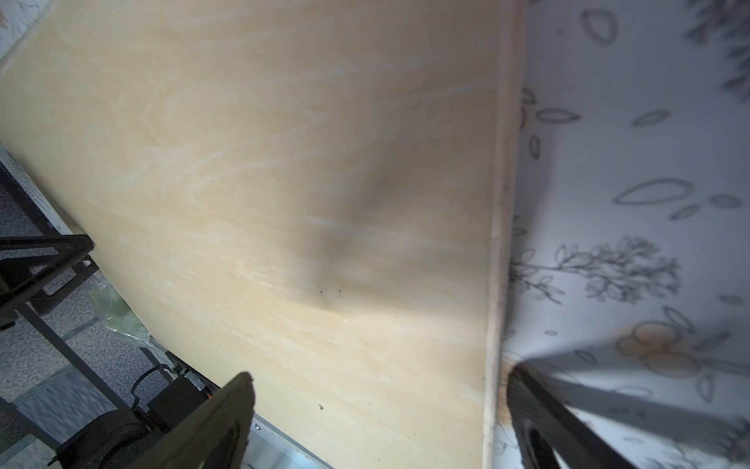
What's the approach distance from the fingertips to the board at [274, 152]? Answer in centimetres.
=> Around 2.0 centimetres to go.
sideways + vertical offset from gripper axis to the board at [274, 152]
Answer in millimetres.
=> You'd move 33 millimetres left and 74 millimetres up.
